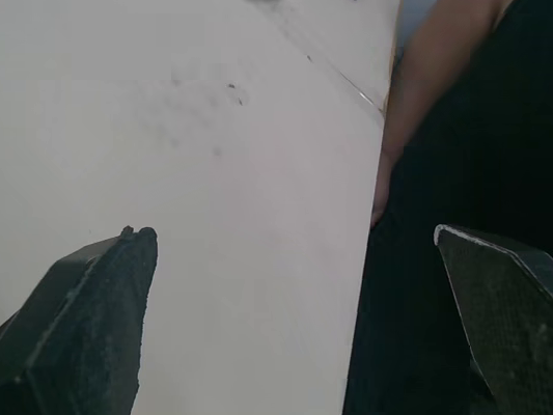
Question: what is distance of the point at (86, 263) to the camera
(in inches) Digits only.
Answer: 2.8

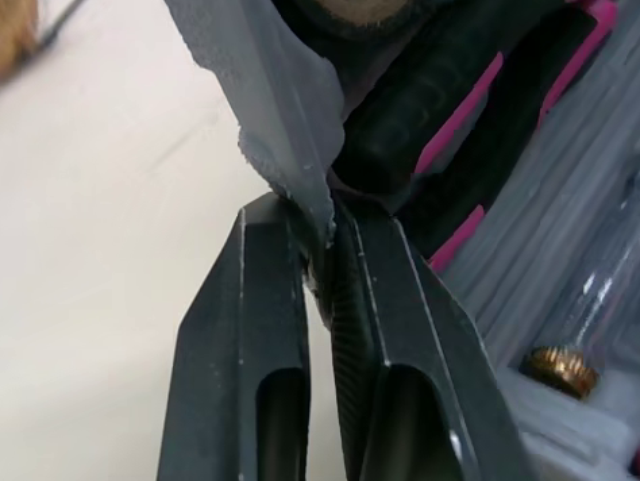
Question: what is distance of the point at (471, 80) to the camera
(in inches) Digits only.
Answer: 3.8

